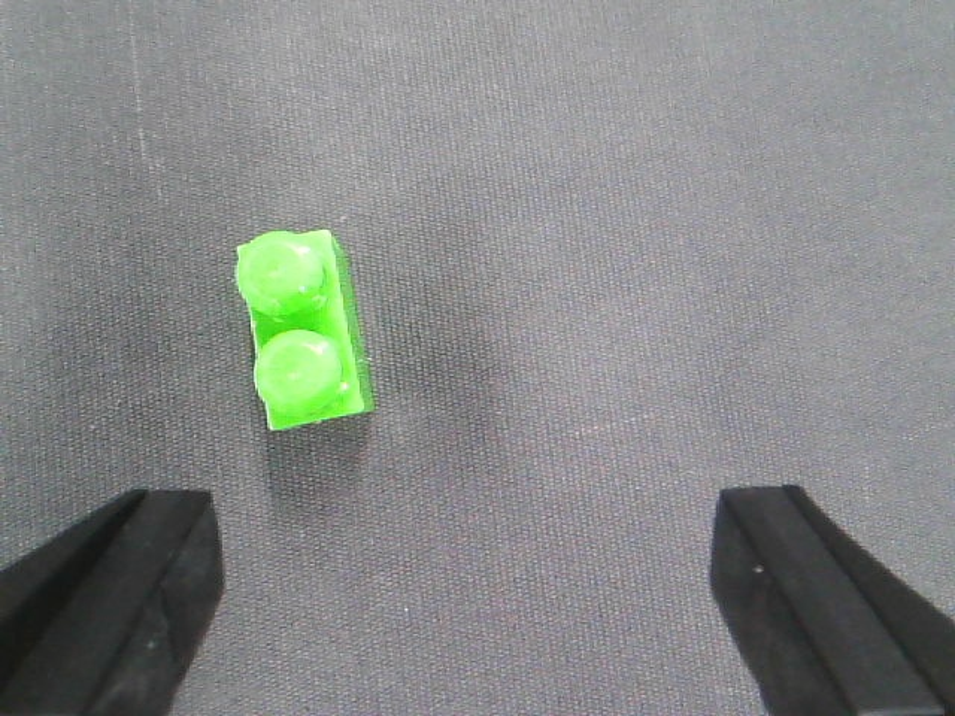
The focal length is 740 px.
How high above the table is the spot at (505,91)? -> 0.0 centimetres
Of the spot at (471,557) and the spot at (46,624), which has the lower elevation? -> The spot at (471,557)
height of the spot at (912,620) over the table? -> 19.3 centimetres
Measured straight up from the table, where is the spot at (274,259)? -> 5.9 centimetres
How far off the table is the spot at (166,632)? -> 17.8 centimetres
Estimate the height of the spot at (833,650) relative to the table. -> 19.5 centimetres
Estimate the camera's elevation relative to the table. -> 27.4 centimetres
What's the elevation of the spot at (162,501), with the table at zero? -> 16.3 centimetres
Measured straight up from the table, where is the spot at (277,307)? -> 5.4 centimetres
